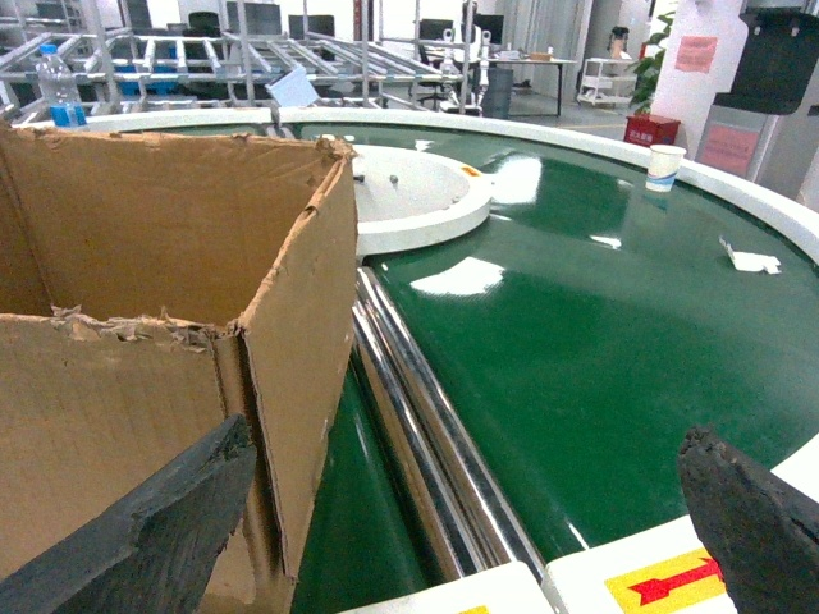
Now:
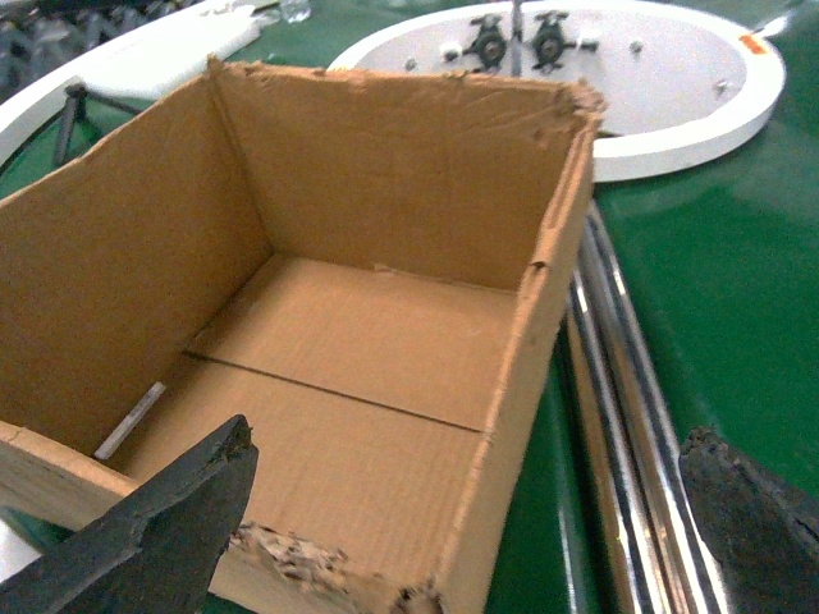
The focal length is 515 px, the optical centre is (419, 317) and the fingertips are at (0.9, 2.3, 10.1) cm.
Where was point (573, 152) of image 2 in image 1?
[334, 169]
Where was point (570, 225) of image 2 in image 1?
[336, 196]
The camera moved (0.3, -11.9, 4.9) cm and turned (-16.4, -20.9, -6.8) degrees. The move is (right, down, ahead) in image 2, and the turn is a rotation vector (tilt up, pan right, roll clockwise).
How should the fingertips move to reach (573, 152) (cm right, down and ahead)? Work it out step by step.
Same point in image 1: (334, 169)
Lens distortion: small
Corrected for the turn = (334, 169) rotated by (16.4, 20.9, 6.8) degrees = (558, -14)
Shift in y = -14 − 152 = -166 px
Pixels from centre = -14 − 317 = -331 px
Depth = (focal length × move down − pixels from centre × move ahead) / shift = (515 × (-11.9) − (-331) × 4.9) / (-166) = (-6128.5 − (-1621.9)) / (-166) = -4506.6 / (-166) = 27.1 cm
Right of the camera = (x − centre x) × depth / focal length = (573 − 419) × 27.1 / 515 = 8.1 cm
Down from the camera = (y − centre y) × depth / focal length = (152 − 317) × 27.1 / 515 = -8.7 cm
From the fingertips = (right, down, depth) − fingertips = (8.1, -8.7, 27.1) − (0.9, 2.3, 10.1) = (7.2, -11.0, 17.0) cm
Is that point where the fingertips would close? no
